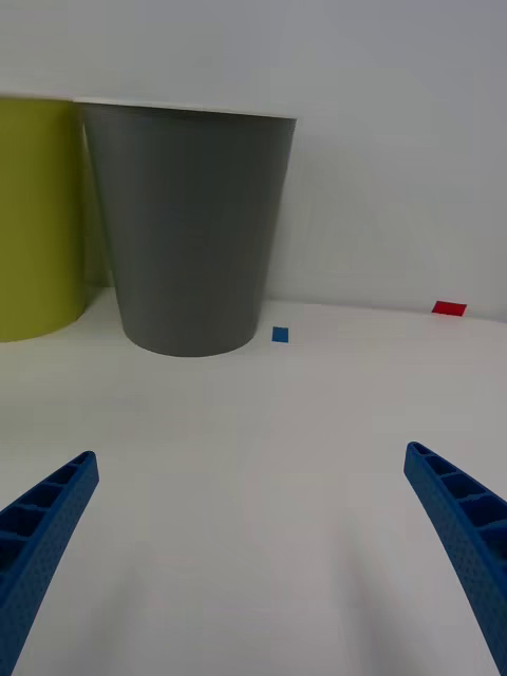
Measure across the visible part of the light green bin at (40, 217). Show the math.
Real span ≈ 22.6 cm
Edge pixels: (42, 99), (42, 334)
Span in pixels = 334 - 99 = 235 px
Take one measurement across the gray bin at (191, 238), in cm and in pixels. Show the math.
Real span ≈ 22.8 cm
Edge pixels: (169, 355), (188, 110)
Span in pixels = sqrt((188 - 169)^2 + (355 - 110)^2) = 246 px
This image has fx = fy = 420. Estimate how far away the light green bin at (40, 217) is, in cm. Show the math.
Depth = focal length * real span / span in pixels = 420 * 22.6 / 235 = 40.4 cm
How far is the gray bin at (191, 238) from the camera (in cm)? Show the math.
Depth = focal length * real span / span in pixels = 420 * 22.8 / 246 = 38.9 cm
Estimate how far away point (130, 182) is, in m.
0.342
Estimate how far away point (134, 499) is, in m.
0.272
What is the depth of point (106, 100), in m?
0.310
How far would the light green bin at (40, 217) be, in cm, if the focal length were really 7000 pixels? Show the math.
Depth = focal length * real span / span in pixels = 7000 * 22.6 / 235 = 673.2 cm
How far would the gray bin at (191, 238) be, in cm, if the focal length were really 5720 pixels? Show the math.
Depth = focal length * real span / span in pixels = 5720 * 22.8 / 246 = 530.1 cm
